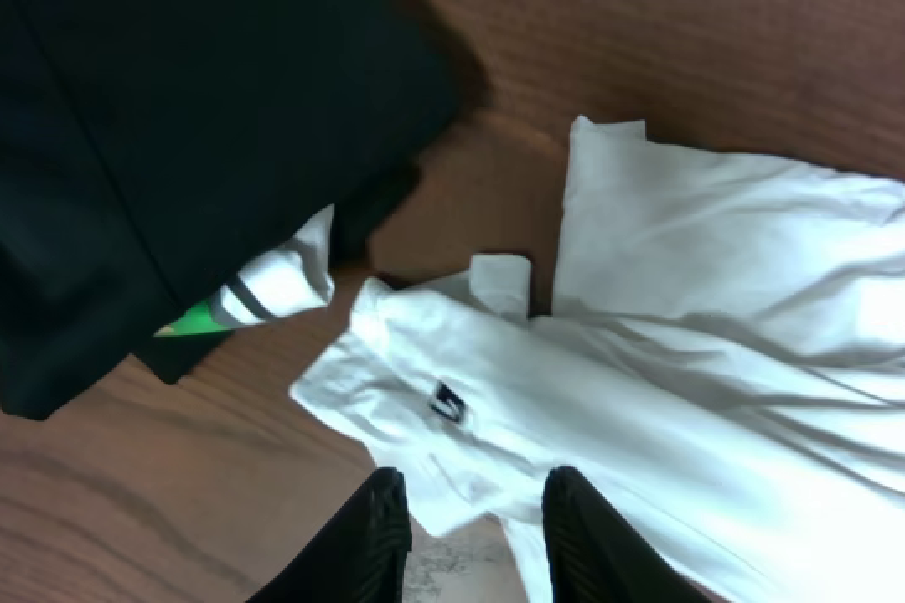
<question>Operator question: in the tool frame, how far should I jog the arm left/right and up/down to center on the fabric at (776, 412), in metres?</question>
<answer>0.136 right and 0.080 down</answer>
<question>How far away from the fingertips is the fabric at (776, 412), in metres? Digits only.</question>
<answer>0.202</answer>
